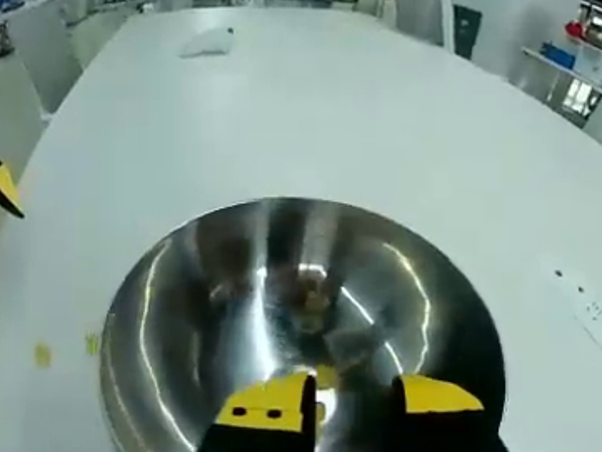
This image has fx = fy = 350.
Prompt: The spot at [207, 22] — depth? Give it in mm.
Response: 1101 mm

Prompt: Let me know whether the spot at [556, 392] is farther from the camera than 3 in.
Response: yes

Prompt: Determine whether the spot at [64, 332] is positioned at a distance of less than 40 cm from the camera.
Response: yes

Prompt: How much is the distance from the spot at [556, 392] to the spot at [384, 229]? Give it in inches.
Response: 8.0 in

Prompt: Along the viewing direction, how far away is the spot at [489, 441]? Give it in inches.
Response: 2.4 in

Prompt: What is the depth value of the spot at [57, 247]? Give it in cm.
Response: 28.7 cm

